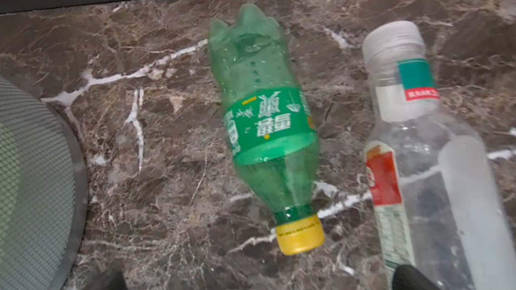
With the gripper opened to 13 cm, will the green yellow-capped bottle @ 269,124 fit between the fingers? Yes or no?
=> yes
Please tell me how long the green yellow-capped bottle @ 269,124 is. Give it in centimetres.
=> 16.0
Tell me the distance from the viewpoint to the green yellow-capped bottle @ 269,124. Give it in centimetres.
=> 17.5
